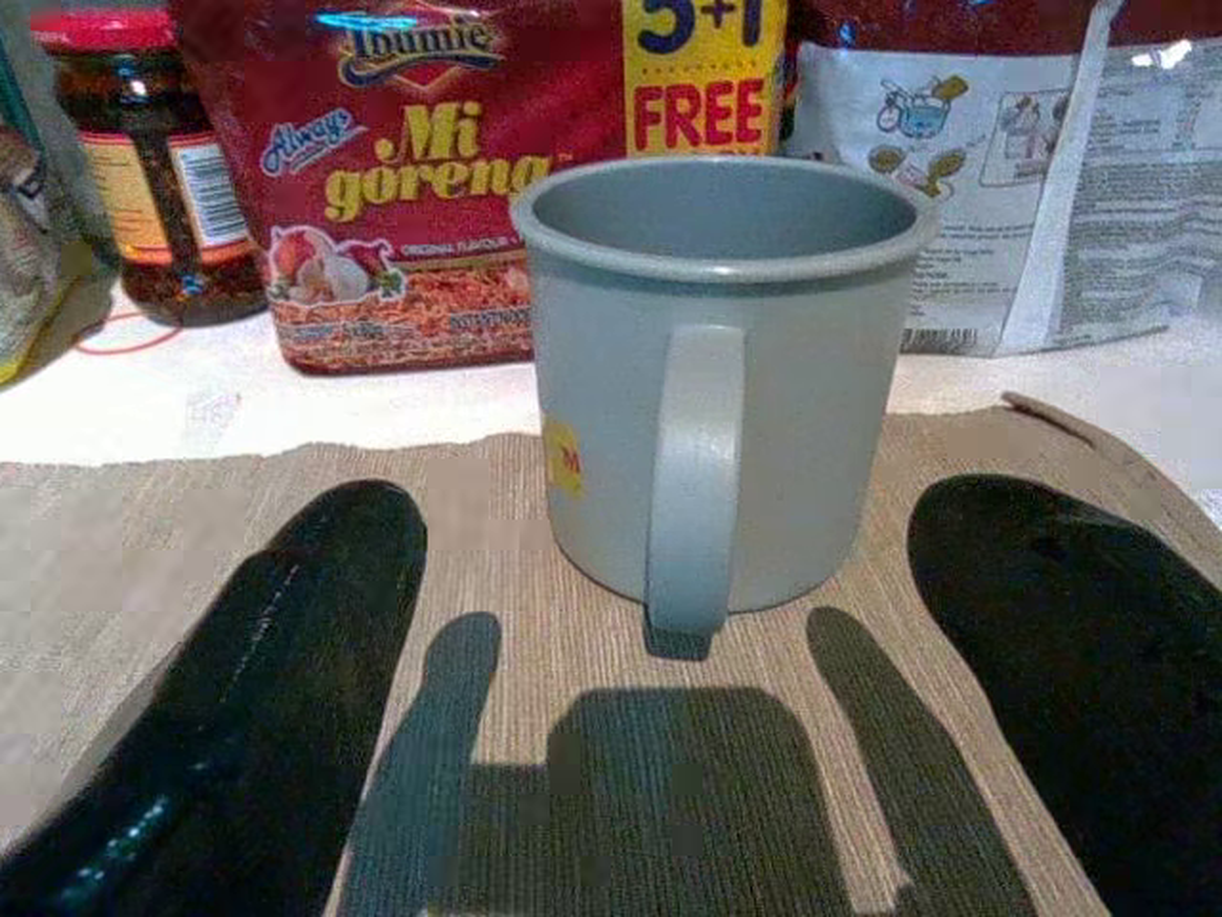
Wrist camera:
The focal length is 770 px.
how long is the handle @ (x=697, y=463) actually, not in the image
A rough figure will do. 0.05 m
which of the red lid @ (x=149, y=37) and the handle @ (x=697, y=463) does the camera see from farther away the red lid
